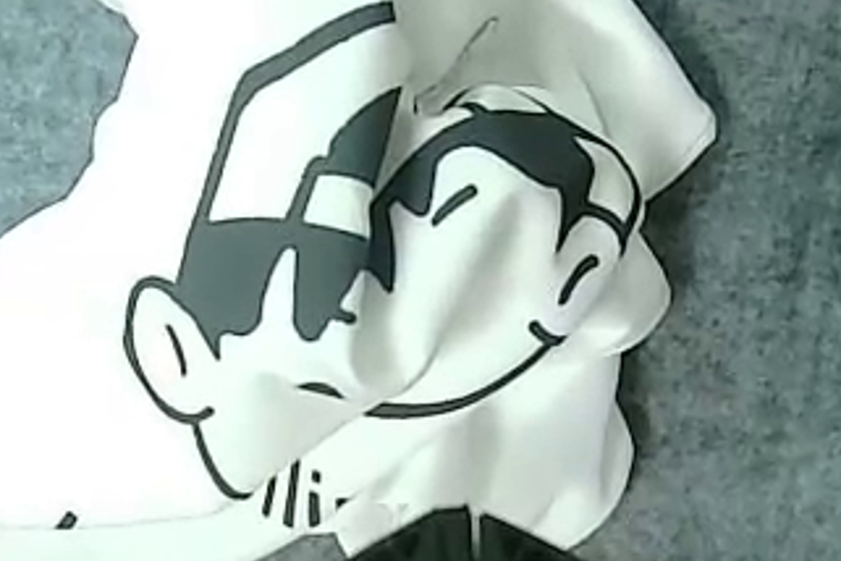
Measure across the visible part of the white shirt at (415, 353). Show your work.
True size ~ 13.1 cm
Endpoints: (95, 134), (622, 496)
Size in pixels = sqrt((622 - 95)**2 + (496 - 134)**2) = 639 px
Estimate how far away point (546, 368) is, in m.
0.24
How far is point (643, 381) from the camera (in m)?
0.27
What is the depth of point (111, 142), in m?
0.23
